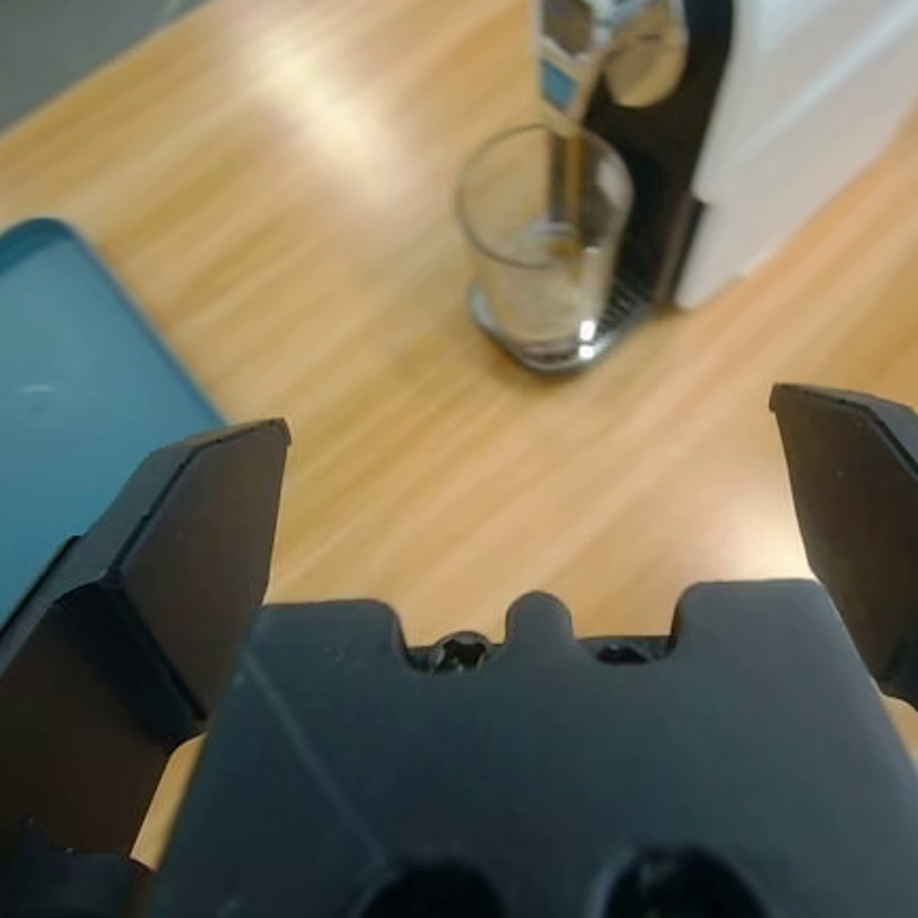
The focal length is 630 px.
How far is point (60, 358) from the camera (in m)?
0.364
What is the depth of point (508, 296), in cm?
27.9
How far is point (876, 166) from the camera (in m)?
0.388
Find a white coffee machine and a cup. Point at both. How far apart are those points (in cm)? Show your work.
White coffee machine: at (751, 52), depth ≈ 19.4 cm
Cup: at (545, 198), depth ≈ 30.1 cm
Difference across the image ≈ 6.2 cm
Depth difference = 30.1 - 19.4 = 10.7 cm
Straight-line distance = √(difference across the image² + depth difference²) = √(6.2² + 10.7²) = 12.4 cm
